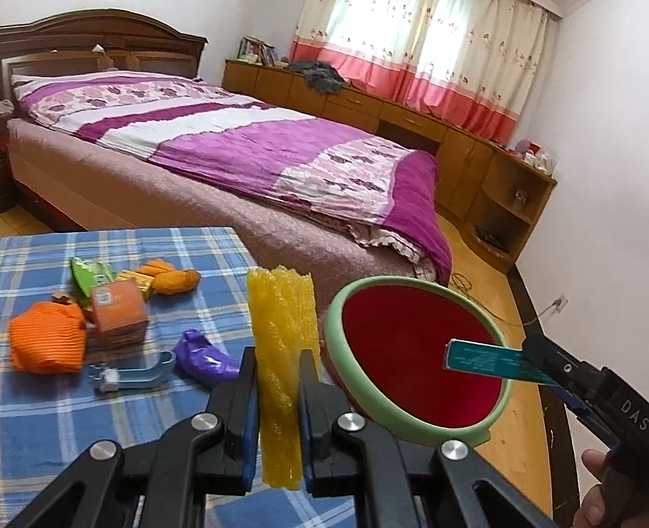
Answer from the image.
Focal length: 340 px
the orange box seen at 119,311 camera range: 0.23 metres.
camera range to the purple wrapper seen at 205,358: 0.26 metres.
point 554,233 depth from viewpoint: 1.74 metres.
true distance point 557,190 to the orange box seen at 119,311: 2.44 metres.
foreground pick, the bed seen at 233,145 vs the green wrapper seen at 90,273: The green wrapper.
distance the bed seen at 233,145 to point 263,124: 0.65 metres.
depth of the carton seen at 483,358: 0.20 metres.
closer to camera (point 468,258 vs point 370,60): Point 468,258.
